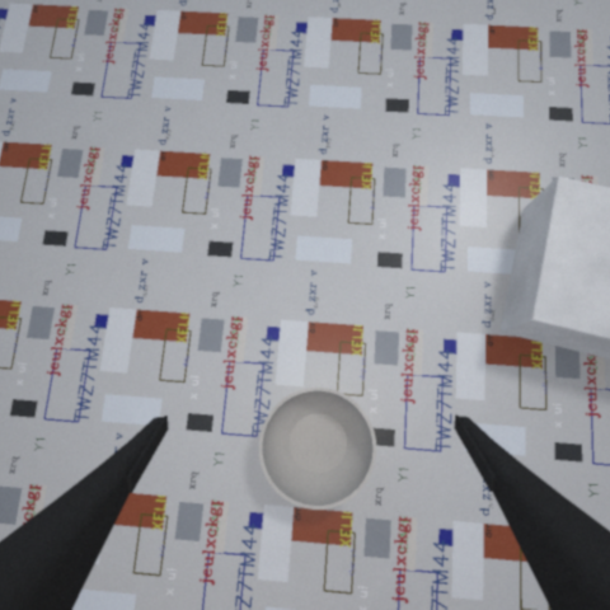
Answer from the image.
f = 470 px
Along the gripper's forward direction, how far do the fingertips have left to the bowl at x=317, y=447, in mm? It's 270 millimetres.
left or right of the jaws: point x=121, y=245 Going by the photo, left.
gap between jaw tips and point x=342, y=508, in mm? 339 millimetres, roughly.
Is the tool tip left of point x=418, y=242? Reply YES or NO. YES
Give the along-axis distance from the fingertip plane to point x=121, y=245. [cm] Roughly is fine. Point x=121, y=245: 37 centimetres.
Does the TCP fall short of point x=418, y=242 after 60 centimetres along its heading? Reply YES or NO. NO
